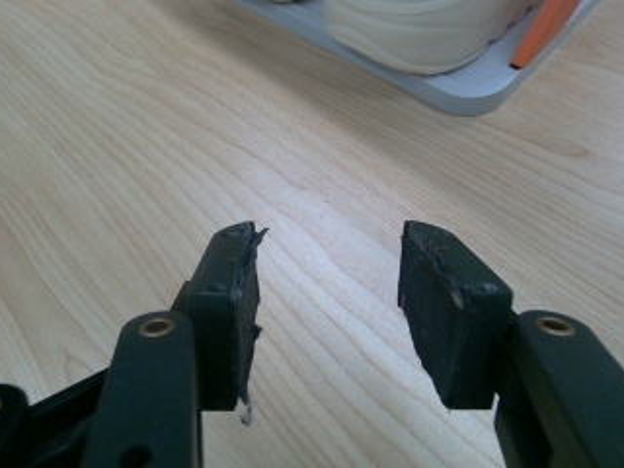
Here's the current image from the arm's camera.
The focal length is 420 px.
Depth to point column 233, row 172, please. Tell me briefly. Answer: Looks like 8.4in.
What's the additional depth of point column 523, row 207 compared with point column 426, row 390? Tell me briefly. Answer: I'd say 1.1in.
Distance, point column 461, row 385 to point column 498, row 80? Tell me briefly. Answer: Approximately 6.6in.
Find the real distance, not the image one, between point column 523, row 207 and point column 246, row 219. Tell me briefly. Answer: 4.8in
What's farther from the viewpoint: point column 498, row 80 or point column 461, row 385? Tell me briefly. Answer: Looks like point column 498, row 80.
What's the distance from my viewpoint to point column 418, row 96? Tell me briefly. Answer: Around 8.5in.
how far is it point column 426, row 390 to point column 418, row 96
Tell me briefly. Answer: Straight line: 5.6in.
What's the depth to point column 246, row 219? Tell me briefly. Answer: I'd estimate 7.8in.
